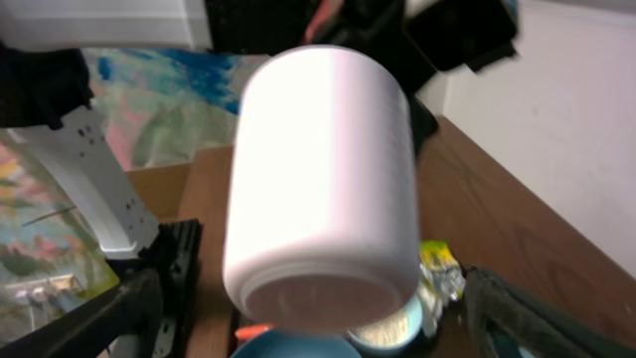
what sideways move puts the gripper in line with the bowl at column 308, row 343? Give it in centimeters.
left 1.0 cm
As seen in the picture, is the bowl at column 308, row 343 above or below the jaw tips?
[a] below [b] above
[a]
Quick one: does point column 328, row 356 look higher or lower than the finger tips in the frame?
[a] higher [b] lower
[b]
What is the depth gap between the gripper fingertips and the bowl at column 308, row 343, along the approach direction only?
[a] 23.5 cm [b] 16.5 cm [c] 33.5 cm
[a]
